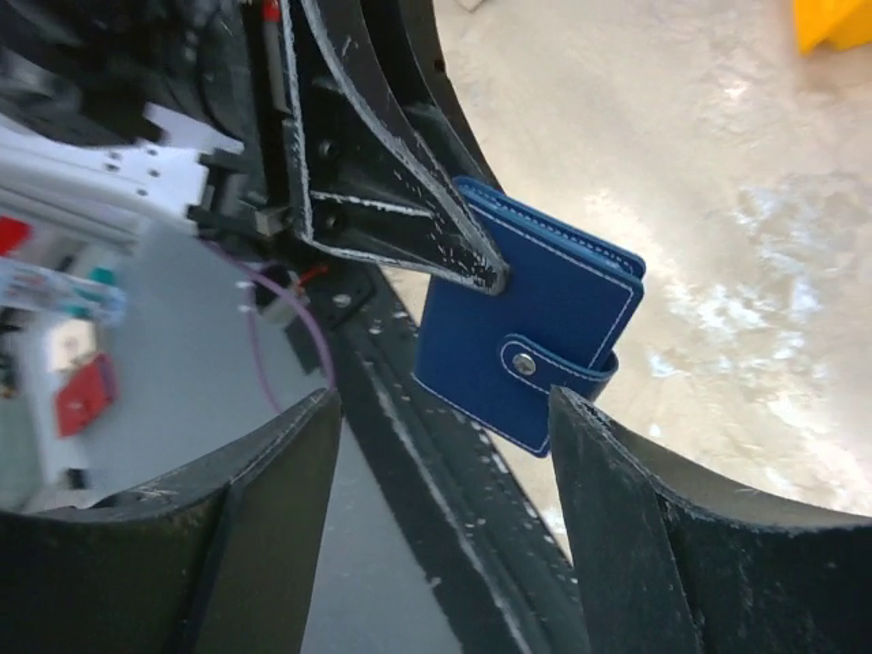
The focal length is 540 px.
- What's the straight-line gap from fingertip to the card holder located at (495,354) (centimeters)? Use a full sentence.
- The distance from the fingertips to the card holder is 7.5 cm.
